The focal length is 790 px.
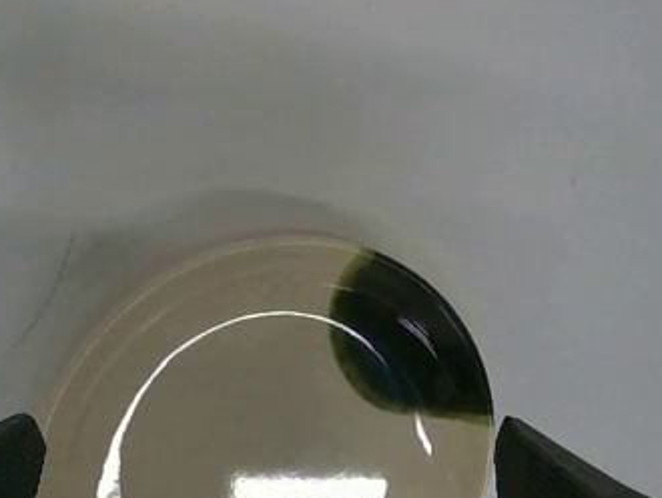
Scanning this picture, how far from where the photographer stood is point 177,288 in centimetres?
22.9

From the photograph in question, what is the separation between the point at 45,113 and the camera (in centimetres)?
20.8

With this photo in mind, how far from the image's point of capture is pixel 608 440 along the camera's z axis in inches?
12.02

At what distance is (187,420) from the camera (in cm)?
23.2

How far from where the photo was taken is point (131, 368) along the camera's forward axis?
22.7cm

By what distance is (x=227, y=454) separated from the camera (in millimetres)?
239

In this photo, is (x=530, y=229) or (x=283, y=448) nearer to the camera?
(x=283, y=448)

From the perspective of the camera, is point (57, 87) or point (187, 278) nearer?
point (57, 87)

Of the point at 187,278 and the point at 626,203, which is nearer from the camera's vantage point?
the point at 187,278

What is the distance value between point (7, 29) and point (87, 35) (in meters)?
0.020

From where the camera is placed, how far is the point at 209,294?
23.2 centimetres

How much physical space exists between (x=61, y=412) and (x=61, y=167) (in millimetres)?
70

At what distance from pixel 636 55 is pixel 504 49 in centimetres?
5.3

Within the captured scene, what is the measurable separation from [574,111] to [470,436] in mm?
114

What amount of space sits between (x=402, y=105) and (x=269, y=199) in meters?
0.050

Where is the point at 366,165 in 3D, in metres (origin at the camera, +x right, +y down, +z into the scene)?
(0.010, -0.025, 0.246)

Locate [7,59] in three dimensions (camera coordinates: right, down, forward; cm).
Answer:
(-8.2, -4.8, 20.3)

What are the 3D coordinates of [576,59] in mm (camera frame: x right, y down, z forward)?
(80, -61, 269)

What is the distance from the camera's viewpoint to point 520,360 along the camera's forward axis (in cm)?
28.2

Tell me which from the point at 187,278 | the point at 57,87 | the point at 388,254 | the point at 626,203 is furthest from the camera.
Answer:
the point at 626,203

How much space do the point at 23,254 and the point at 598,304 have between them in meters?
0.199

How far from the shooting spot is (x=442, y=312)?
24.9 cm

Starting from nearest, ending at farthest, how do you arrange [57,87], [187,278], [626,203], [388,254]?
[57,87] → [187,278] → [388,254] → [626,203]
